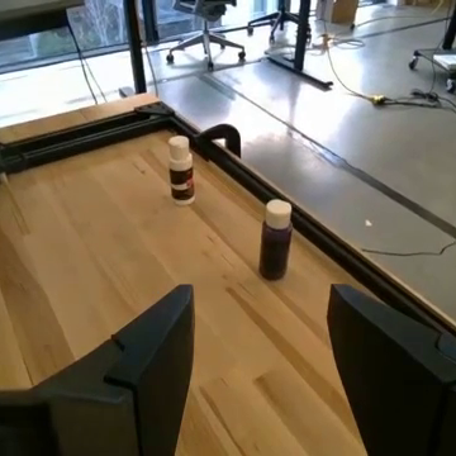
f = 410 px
Operator question: is the dark purple bottle on the right of the gripper?
=> yes
Compute the distance along the gripper's forward axis from the finger tips to the dark purple bottle. Report lengths in cm. Tell me briefly.
=> 32.6 centimeters in the pointing direction.
